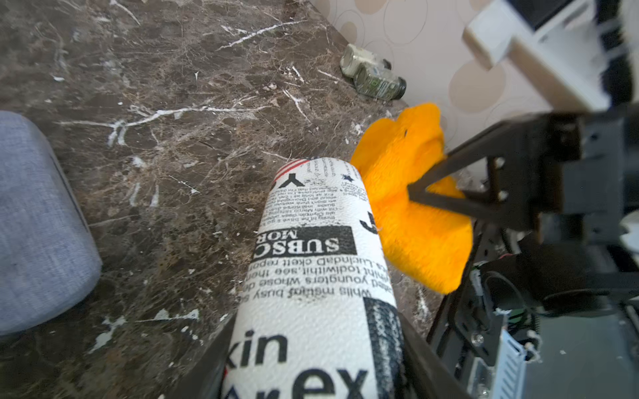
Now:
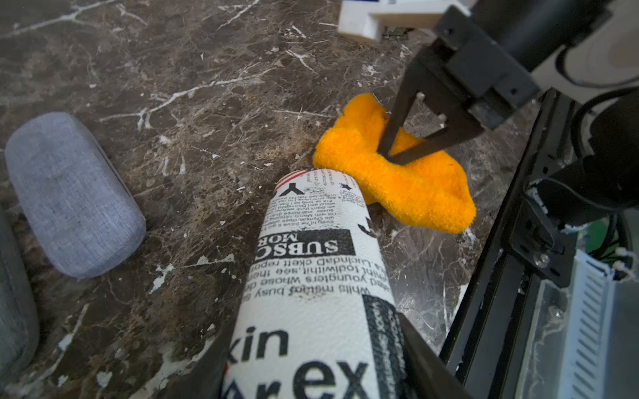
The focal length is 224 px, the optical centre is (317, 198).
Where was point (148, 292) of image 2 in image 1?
[88, 351]
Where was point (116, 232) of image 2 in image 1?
[64, 281]
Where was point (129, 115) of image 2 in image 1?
[100, 125]
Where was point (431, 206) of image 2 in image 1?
moved
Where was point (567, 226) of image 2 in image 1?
[498, 309]
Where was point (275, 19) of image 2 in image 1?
[277, 55]
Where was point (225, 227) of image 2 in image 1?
[194, 276]
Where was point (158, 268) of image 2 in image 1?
[105, 321]
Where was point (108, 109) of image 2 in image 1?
[74, 112]
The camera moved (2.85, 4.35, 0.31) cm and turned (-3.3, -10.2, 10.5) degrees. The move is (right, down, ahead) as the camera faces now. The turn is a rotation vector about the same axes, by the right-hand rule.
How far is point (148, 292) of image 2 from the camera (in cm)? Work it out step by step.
In image 1: (88, 351)
Lens distortion: small, but non-square pixels can throw off triangulation
Estimated depth ≈ 18.4 cm
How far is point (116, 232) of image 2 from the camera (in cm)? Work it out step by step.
In image 1: (64, 281)
Lens distortion: small
Without the rotation = (64, 281) rotated by (3.3, 10.2, -10.5) degrees = (158, 289)
Disparity in y = 289 - 232 = 57 px
Pixels from centre = 289 - 198 = 91 px
Depth = (focal length * move down - pixels from centre * move ahead) / disparity = (224 * 4.35 - 91 * 0.31) / 57 = (974.4 - 28.21) / 57 = 946.19 / 57 = 16.6 cm
